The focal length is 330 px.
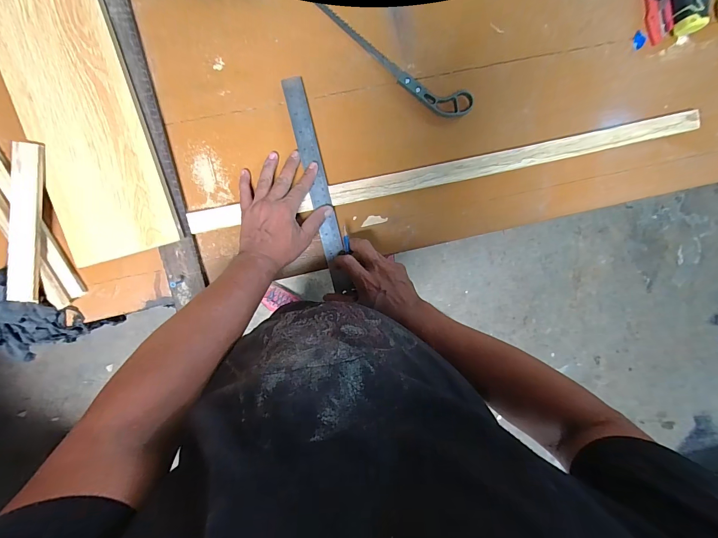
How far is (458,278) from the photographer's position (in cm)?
133.8

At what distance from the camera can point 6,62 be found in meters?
0.431

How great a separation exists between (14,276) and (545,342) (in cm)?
162.5

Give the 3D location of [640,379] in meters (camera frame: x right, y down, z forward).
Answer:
(1.256, 0.494, 1.431)

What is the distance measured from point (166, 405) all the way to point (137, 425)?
0.080 feet

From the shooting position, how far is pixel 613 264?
136.7 cm

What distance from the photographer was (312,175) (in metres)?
0.469

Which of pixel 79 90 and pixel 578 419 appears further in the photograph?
pixel 79 90

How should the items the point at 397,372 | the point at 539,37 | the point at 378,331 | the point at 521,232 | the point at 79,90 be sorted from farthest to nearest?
the point at 521,232 → the point at 539,37 → the point at 79,90 → the point at 378,331 → the point at 397,372

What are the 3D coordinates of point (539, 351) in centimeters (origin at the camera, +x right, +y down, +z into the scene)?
(78.5, 35.9, 140.1)

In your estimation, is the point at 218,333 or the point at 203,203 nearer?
the point at 218,333

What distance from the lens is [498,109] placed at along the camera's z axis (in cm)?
49.9

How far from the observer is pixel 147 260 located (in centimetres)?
48.1

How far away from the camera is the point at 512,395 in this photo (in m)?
0.365

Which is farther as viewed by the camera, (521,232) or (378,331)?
(521,232)

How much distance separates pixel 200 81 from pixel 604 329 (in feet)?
5.473

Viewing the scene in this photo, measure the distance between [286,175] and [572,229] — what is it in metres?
1.301

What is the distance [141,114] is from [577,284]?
1559 millimetres

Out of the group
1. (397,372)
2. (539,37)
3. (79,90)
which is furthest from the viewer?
(539,37)

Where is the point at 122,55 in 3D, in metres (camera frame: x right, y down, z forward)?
(-0.309, -0.278, 0.433)

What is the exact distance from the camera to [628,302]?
1386 millimetres

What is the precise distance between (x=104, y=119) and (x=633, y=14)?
77.8cm

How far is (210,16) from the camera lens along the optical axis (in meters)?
0.460
